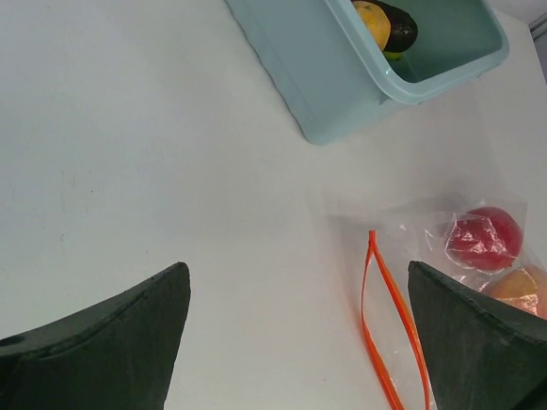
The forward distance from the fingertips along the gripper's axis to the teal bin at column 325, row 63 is 0.227 m.
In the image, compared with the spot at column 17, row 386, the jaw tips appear higher.
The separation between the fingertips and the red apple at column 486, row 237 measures 0.339 m.
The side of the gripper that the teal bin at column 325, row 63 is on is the right.
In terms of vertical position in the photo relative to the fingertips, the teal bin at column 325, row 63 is further up.
